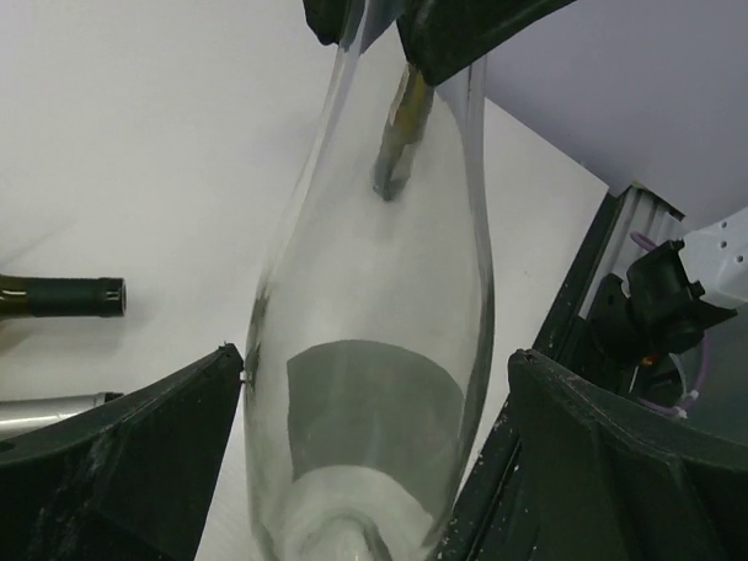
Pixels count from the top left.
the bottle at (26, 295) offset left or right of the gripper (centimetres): left by 25
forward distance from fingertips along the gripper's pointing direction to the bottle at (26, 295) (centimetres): 13
